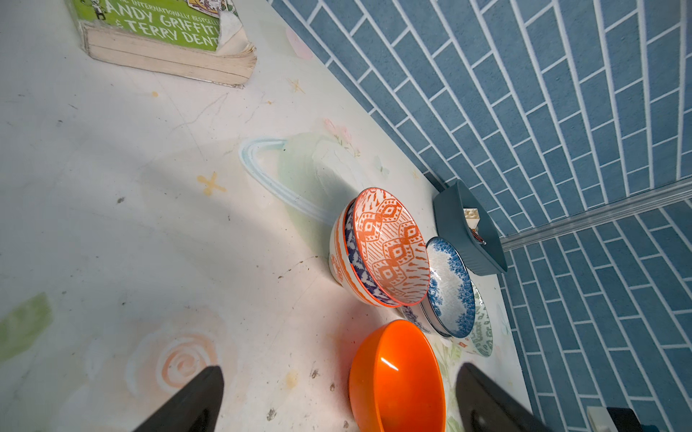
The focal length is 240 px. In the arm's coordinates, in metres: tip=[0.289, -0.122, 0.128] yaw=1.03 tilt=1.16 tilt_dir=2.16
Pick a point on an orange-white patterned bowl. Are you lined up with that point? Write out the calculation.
Orange-white patterned bowl: at (390, 243)
Spot straight below the gripper: (220, 371)
Offset right in the picture: about 0.157 m
Offset up in the picture: about 0.128 m
Picture right, in the arm's axes = (cos(yaw), sin(yaw)) = (cos(1.03), sin(1.03)) = (0.515, 0.857)
Picture up, in the arm's axes = (-sin(yaw), cos(yaw)) = (-0.857, 0.515)
Move = offset right * picture right + offset up * picture up = 0.157 * (0.515, 0.857) + 0.128 * (-0.857, 0.515) = (-0.029, 0.200) m
Target = tip + move = (0.289, -0.122) + (-0.029, 0.200) = (0.260, 0.078) m
Distance to move = sqrt((-0.029)^2 + 0.200^2) = 0.202 m
Lined up (within 0.02 m)? 0.202 >= 0.02, so no
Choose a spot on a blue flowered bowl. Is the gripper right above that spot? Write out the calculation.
Blue flowered bowl: at (450, 294)
Spot straight below the gripper: (220, 371)
Offset right in the picture: about 0.274 m
Offset up in the picture: about 0.088 m
Picture right, in the arm's axes = (cos(yaw), sin(yaw)) = (cos(1.03), sin(1.03)) = (0.515, 0.857)
Picture up, in the arm's axes = (-sin(yaw), cos(yaw)) = (-0.857, 0.515)
Move = offset right * picture right + offset up * picture up = 0.274 * (0.515, 0.857) + 0.088 * (-0.857, 0.515) = (0.066, 0.280) m
Target = tip + move = (0.289, -0.122) + (0.066, 0.280) = (0.355, 0.158) m
Distance to move = sqrt(0.066^2 + 0.280^2) = 0.288 m
Lined up (within 0.02 m)? 0.288 >= 0.02, so no
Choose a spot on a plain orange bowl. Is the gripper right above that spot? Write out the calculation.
Plain orange bowl: at (395, 378)
Spot straight below the gripper: (220, 371)
Offset right in the picture: about 0.184 m
Offset up in the picture: about -0.006 m
Picture right, in the arm's axes = (cos(yaw), sin(yaw)) = (cos(1.03), sin(1.03)) = (0.515, 0.857)
Picture up, in the arm's axes = (-sin(yaw), cos(yaw)) = (-0.857, 0.515)
Move = offset right * picture right + offset up * picture up = 0.184 * (0.515, 0.857) + (-0.006) * (-0.857, 0.515) = (0.100, 0.155) m
Target = tip + move = (0.289, -0.122) + (0.100, 0.155) = (0.389, 0.033) m
Distance to move = sqrt(0.100^2 + 0.155^2) = 0.184 m
Lined up (within 0.02 m)? 0.184 >= 0.02, so no
